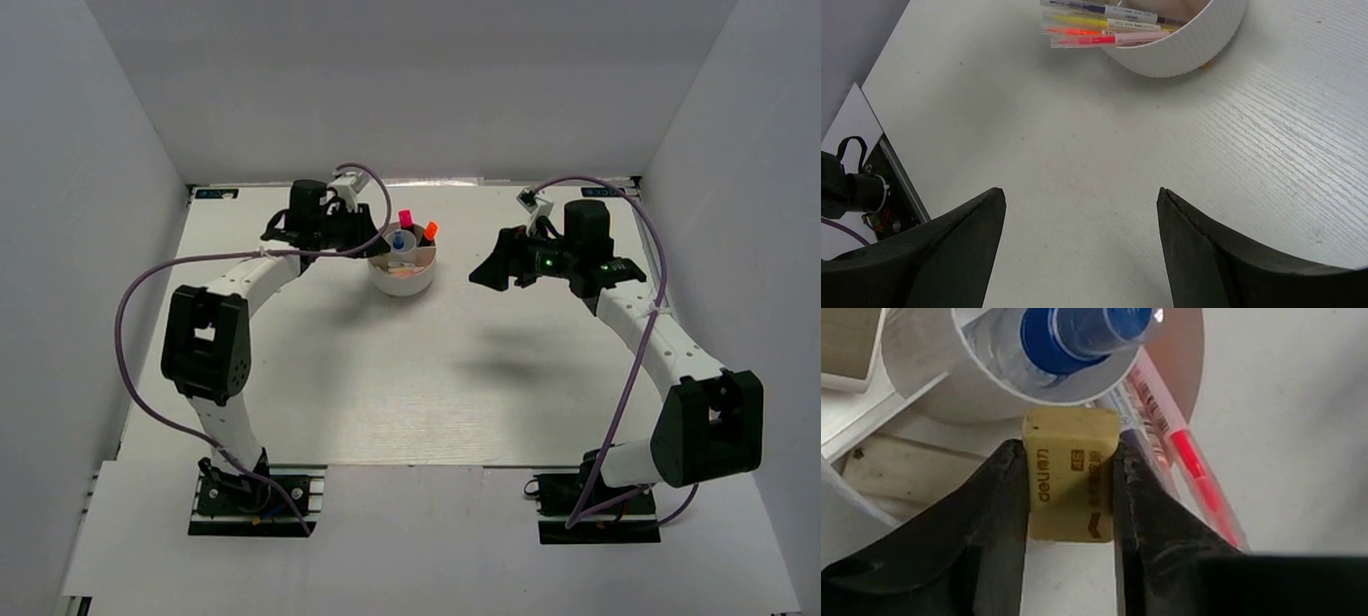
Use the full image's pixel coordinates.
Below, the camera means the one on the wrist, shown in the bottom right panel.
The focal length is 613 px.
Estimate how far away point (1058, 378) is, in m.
0.17
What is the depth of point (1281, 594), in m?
0.03
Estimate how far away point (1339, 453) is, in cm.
39.8
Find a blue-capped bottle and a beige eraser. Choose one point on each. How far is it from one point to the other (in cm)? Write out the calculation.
Blue-capped bottle: at (1074, 324), depth ≈ 14.8 cm
Beige eraser: at (1070, 473), depth ≈ 14.1 cm
Gap in the image plane ≈ 3.5 cm
Depth gap = 14.8 - 14.1 = 0.7 cm
Straight-line distance = √(gap in the image plane² + depth gap²) = √(3.5² + 0.7²) = 3.6 cm
